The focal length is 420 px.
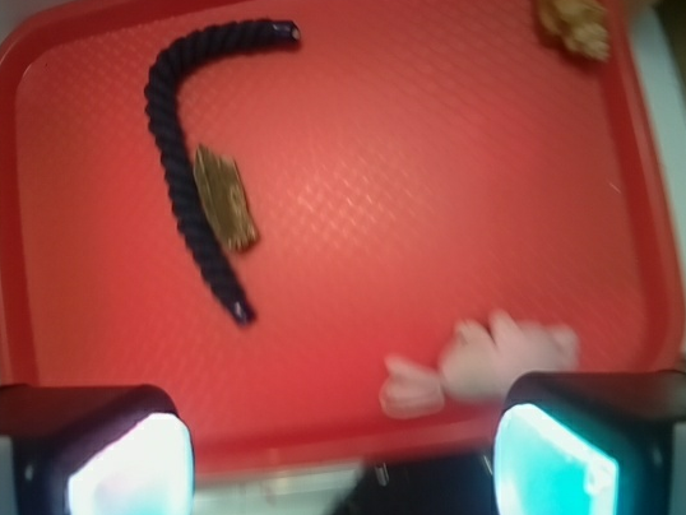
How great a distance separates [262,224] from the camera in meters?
0.262

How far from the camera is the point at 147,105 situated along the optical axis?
0.257 meters

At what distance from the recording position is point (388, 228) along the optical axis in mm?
260

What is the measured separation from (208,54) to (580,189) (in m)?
0.250

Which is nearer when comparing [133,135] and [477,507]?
[477,507]

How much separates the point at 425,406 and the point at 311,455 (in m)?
0.073

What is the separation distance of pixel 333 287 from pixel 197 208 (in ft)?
0.312

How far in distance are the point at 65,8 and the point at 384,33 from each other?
0.714 ft

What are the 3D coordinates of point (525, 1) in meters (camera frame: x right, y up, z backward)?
(0.119, 0.166, -0.266)

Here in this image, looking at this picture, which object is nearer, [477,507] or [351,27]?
[477,507]

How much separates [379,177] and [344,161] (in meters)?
0.024

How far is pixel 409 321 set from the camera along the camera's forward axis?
0.256 m

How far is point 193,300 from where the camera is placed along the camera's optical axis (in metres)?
0.260

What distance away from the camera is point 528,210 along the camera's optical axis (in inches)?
10.18

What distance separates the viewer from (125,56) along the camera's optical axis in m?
0.271

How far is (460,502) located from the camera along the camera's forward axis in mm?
221

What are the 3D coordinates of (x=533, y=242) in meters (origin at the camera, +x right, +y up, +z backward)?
(0.116, 0.009, -0.257)

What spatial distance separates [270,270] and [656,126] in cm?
26.3

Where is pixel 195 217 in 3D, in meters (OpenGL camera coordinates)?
(-0.088, 0.024, -0.248)

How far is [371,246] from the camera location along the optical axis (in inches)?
10.21
